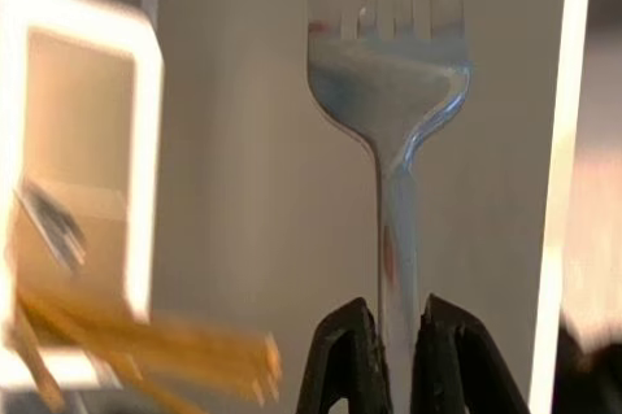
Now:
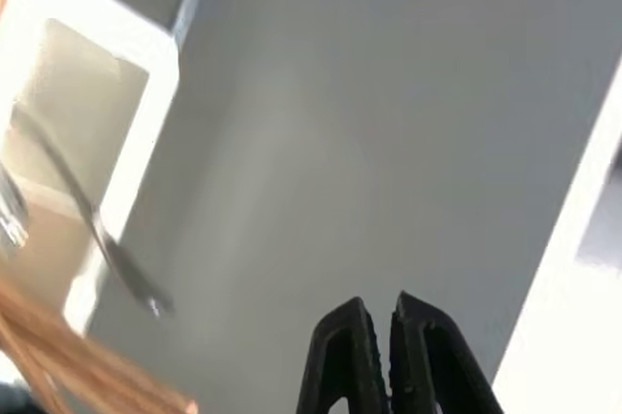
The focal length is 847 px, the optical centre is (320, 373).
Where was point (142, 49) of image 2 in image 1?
[119, 35]
